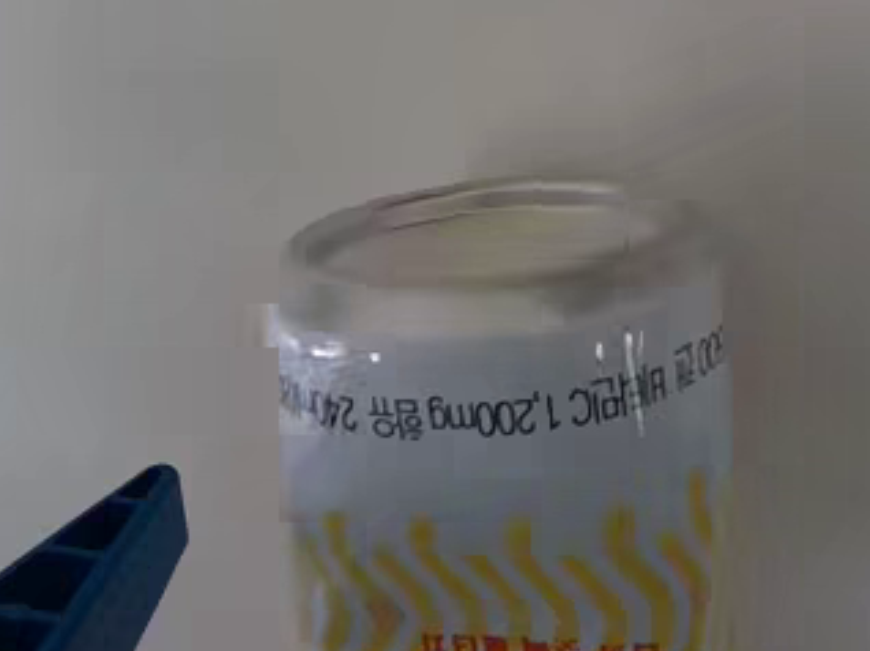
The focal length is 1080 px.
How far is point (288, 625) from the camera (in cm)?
16.7
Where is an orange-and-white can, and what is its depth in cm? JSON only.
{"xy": [510, 480], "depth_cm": 10.4}
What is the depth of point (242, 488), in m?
0.16
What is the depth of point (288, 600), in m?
0.17
